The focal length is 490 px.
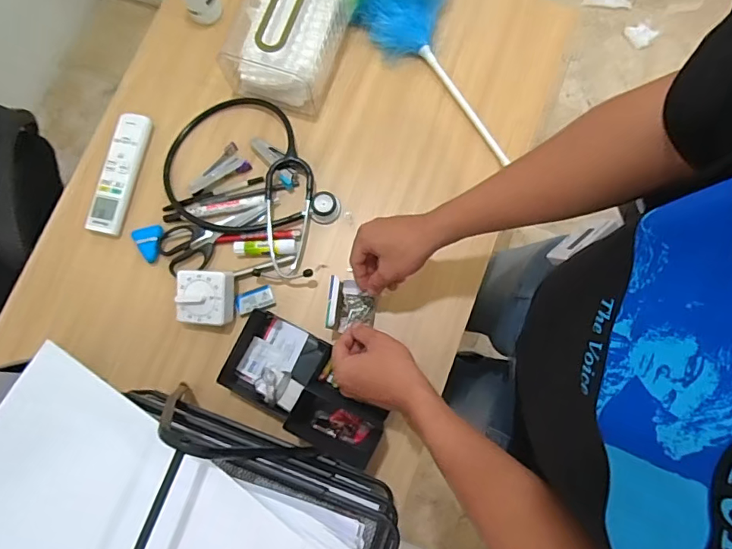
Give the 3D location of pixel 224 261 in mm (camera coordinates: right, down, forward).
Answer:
(-193, -17, 667)

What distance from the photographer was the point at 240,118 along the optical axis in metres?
0.704

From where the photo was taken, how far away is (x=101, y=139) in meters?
0.700

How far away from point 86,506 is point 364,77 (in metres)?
0.617

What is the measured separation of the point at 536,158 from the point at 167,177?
0.510 m

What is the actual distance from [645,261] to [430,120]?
1.471ft

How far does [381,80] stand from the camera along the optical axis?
70.4cm

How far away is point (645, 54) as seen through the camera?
149.3 cm

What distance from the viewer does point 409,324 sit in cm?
65.2

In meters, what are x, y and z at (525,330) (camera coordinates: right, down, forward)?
(0.143, 0.051, 0.438)

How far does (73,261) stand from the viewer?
2.199 ft

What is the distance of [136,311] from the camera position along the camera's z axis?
26.26 inches

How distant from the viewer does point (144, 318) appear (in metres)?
0.666

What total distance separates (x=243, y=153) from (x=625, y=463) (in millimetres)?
594

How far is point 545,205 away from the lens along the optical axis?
17.31 inches

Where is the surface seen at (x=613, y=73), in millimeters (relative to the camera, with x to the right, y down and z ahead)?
(753, -611, 1483)

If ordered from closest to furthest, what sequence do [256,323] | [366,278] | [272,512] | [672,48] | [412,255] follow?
1. [272,512]
2. [412,255]
3. [366,278]
4. [256,323]
5. [672,48]

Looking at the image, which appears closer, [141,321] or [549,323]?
[549,323]

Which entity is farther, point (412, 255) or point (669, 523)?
point (412, 255)

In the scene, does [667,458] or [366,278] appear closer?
[667,458]

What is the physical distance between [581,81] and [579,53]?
0.084 meters

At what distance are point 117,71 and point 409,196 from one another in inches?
55.53

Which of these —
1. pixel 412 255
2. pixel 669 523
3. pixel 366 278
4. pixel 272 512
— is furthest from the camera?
pixel 366 278
